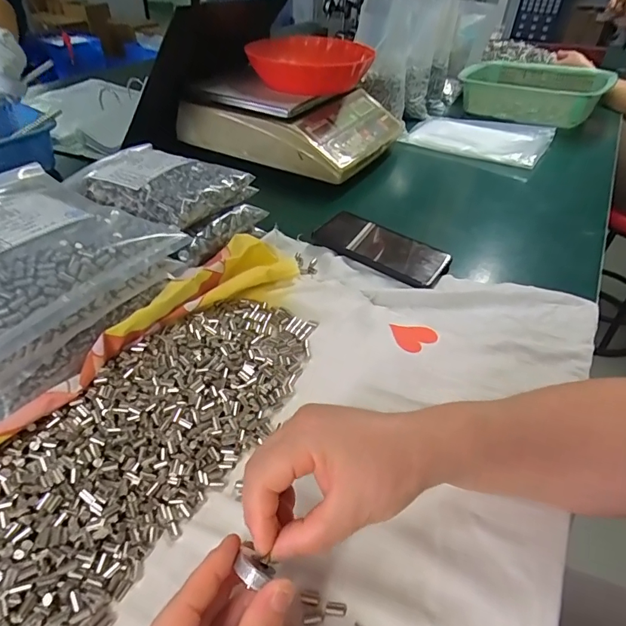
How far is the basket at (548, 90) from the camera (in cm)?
98.3
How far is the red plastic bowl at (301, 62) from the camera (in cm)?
73.2
